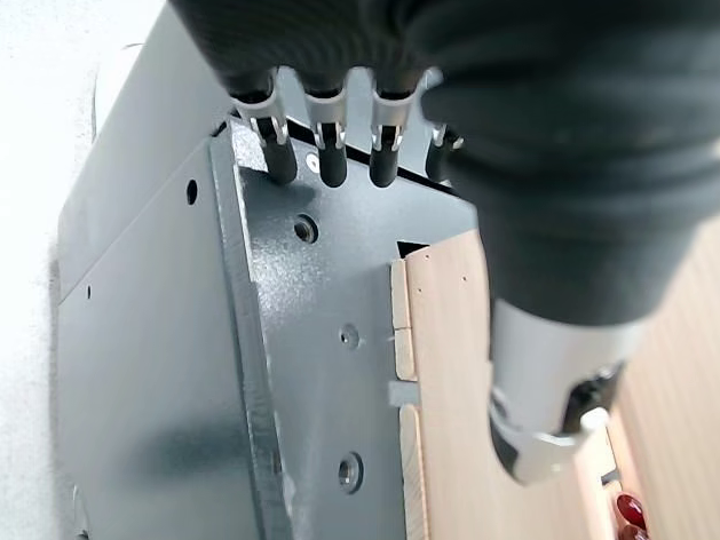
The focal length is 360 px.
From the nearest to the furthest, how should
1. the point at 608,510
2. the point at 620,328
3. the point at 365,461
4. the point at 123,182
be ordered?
the point at 620,328 → the point at 608,510 → the point at 365,461 → the point at 123,182

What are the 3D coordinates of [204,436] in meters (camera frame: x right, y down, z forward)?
(-0.071, 0.076, 0.160)

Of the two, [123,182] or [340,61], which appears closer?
[340,61]

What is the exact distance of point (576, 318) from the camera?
5.9cm

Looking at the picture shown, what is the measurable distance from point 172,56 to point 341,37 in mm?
187

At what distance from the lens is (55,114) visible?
47.1 cm

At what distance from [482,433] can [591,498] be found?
42 millimetres

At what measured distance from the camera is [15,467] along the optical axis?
372mm

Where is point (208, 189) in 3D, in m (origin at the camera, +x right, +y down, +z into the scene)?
(-0.069, -0.037, 0.167)

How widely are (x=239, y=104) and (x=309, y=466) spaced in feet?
0.43

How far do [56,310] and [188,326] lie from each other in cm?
37.3

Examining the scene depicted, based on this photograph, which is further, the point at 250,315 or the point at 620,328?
the point at 250,315

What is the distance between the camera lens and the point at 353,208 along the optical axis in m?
0.20

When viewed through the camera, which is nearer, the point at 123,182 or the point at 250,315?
the point at 250,315

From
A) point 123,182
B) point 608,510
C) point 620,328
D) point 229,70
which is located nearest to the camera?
point 620,328

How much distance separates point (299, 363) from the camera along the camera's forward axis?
14.6cm

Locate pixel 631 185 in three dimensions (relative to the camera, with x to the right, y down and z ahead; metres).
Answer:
(0.036, -0.011, 0.049)

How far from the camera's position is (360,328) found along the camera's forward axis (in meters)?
0.17

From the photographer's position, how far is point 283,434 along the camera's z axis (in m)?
0.13

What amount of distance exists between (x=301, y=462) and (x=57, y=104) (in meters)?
0.57

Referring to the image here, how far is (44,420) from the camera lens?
15.57 inches

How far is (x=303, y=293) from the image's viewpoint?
6.21 inches

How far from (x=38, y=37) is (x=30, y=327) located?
1.241ft
